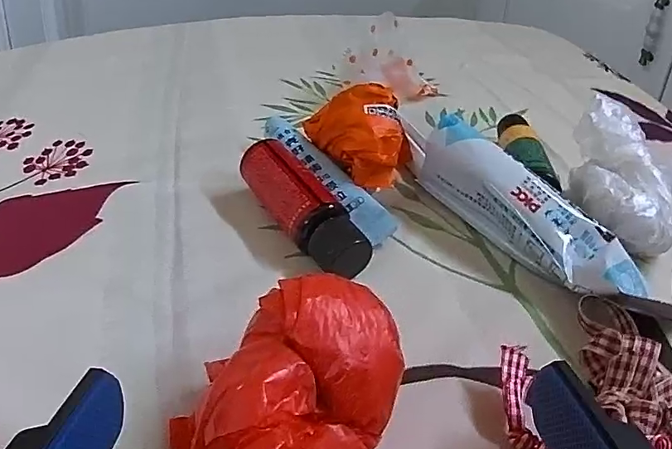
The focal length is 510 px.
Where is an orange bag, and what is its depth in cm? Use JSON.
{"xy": [358, 129], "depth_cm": 21.3}
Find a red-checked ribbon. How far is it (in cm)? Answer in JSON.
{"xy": [639, 392], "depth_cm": 13.1}
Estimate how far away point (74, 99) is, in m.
0.300
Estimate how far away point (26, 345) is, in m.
0.153
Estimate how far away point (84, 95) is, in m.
0.303
